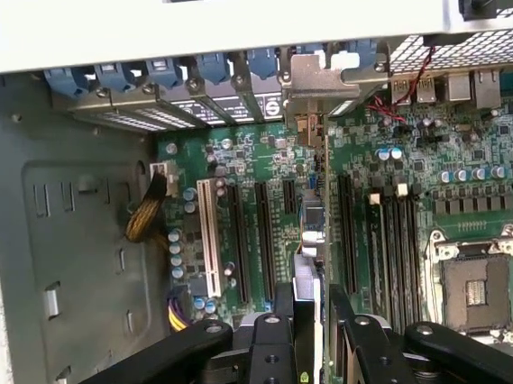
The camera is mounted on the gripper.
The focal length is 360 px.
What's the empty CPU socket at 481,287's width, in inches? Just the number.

1.9

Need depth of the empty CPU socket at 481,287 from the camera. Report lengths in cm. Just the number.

26.9

